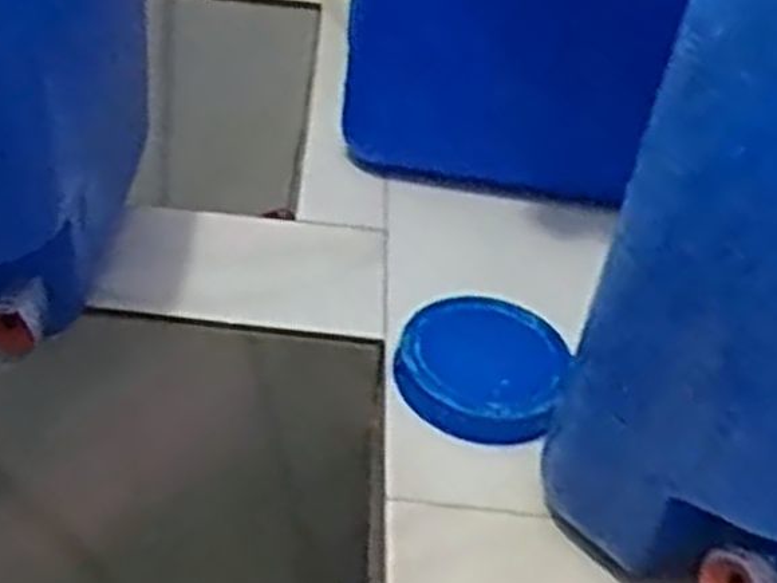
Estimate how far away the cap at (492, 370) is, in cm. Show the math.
Endpoints: (391, 368), (568, 368)
True size ≈ 12.3 cm
Size in pixels = 568 − 391 = 177 px
Focal length ≈ 1080 px
Depth = focal length × true size / size in pixels = 1080 × 12.3 / 177 = 75.1 cm
